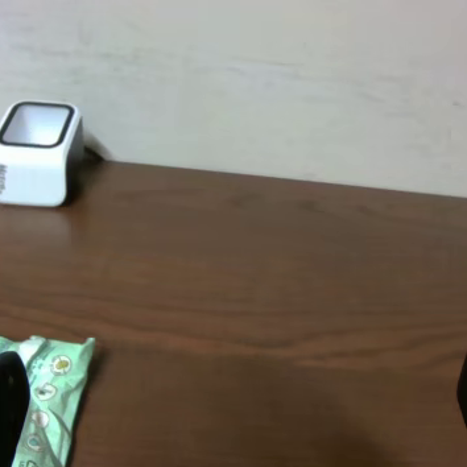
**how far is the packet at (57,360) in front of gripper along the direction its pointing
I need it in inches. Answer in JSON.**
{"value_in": 5.2}

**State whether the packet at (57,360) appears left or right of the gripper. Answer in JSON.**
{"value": "left"}

